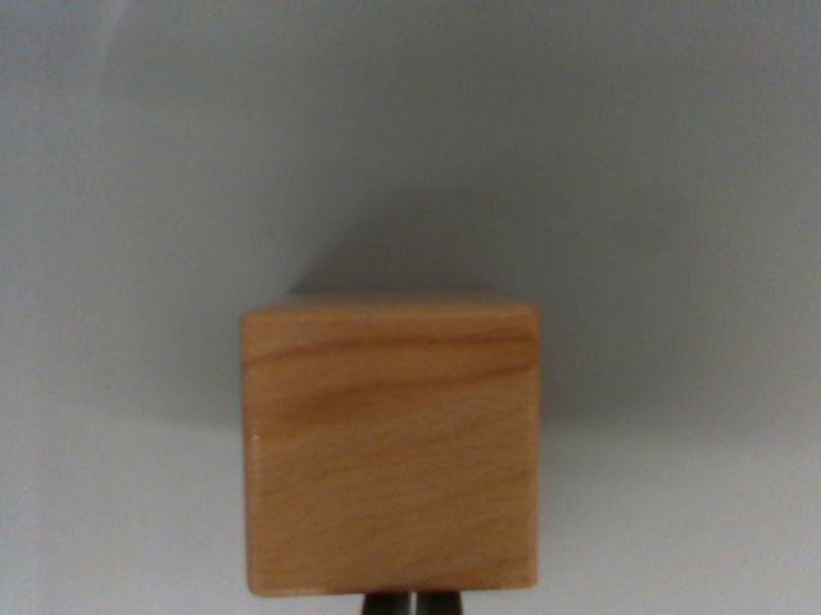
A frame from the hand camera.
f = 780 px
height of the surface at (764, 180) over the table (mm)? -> 0 mm
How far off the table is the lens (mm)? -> 156 mm
